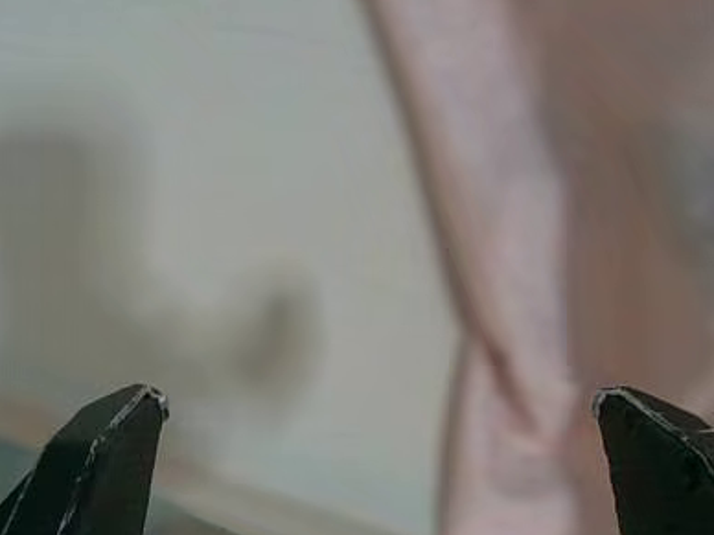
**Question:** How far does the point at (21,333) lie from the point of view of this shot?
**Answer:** 8.5 in

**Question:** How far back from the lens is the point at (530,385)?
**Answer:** 9.3 in

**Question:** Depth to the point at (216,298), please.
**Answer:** 9.0 in

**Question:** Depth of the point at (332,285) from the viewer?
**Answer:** 9.3 in

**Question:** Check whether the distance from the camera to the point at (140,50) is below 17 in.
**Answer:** yes

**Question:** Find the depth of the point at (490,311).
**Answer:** 9.4 in

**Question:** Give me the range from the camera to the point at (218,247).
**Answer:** 9.1 in

